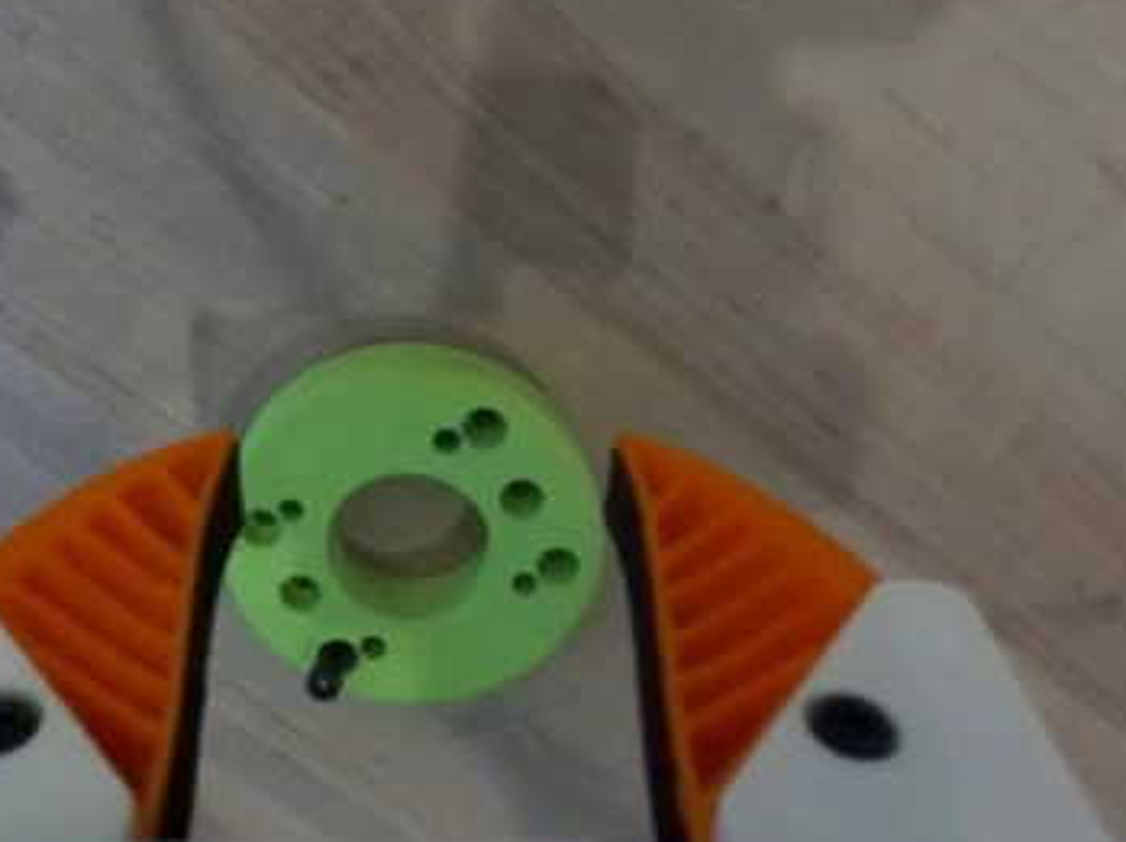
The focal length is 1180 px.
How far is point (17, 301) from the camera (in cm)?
27.8
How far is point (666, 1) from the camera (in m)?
0.245
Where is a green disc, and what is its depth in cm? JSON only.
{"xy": [398, 414], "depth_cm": 26.1}
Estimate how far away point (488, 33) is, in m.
0.249
